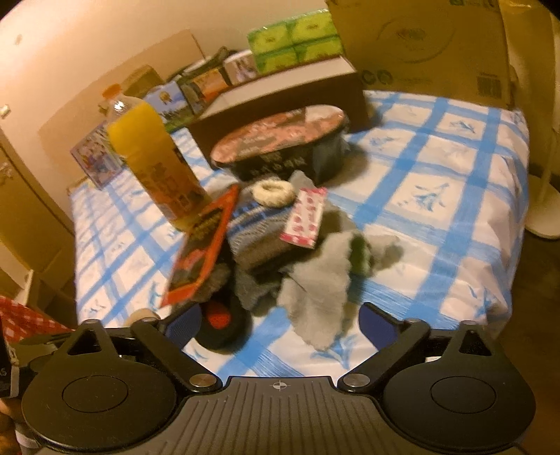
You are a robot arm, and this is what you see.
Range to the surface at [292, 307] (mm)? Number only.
241
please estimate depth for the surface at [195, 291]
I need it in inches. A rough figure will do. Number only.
10
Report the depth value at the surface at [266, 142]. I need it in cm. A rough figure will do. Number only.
34
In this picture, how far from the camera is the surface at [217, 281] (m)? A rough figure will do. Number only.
0.26
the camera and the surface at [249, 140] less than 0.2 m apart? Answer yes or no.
no
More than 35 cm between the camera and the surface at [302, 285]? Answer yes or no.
no
